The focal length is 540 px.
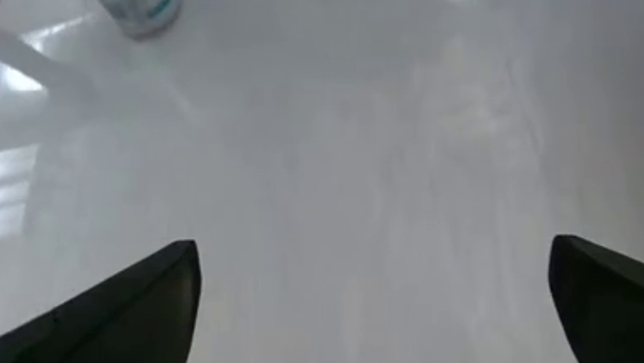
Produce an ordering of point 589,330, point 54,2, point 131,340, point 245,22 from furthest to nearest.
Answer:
point 54,2 → point 245,22 → point 589,330 → point 131,340

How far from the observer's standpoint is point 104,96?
388mm

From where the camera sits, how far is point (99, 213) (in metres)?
0.339

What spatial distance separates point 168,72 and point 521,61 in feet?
0.773

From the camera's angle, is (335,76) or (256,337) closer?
(256,337)

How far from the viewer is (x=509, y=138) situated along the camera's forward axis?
294 mm

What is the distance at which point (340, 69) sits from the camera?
0.345m

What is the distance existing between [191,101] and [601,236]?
25.9cm

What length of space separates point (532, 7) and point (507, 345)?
20.7 centimetres

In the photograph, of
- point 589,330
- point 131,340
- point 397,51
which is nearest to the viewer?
point 131,340

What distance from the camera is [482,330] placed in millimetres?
250

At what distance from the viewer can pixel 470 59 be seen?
1.065ft

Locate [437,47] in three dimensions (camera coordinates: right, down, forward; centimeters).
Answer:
(7.2, -8.3, 33.5)

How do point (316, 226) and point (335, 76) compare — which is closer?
point (316, 226)

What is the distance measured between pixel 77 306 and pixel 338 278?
213mm

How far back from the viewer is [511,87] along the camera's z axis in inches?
12.14

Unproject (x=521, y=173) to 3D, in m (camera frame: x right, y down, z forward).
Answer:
(0.104, -0.004, 0.282)

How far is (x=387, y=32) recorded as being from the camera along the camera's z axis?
0.351 metres

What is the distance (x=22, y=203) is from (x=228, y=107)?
15.0cm

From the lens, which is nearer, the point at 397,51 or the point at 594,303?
the point at 594,303

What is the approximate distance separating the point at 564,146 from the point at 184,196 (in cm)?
21.7

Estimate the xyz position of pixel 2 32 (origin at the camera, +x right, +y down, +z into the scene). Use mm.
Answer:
(-269, -125, 453)

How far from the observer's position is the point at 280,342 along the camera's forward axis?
0.891 ft
